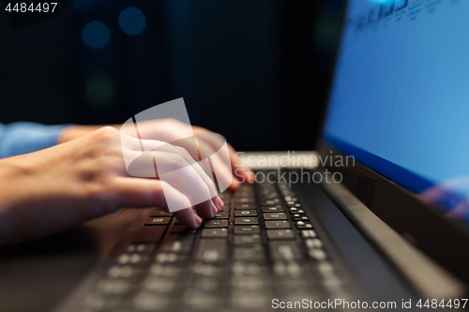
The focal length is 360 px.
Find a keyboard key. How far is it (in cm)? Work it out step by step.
Location: (249, 270)
Opposite edges: (232, 268), (267, 272)
Size in the image = sqrt((267 - 232)^2 + (272 - 268)^2) = 35 px
Actual size ≈ 1.5 cm
Distance from the camera = focal length * actual size / size in the image = 360 * 1.5 / 35 = 15.4 cm
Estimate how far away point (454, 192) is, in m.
0.153
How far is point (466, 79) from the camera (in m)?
0.156
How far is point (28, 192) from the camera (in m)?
0.189
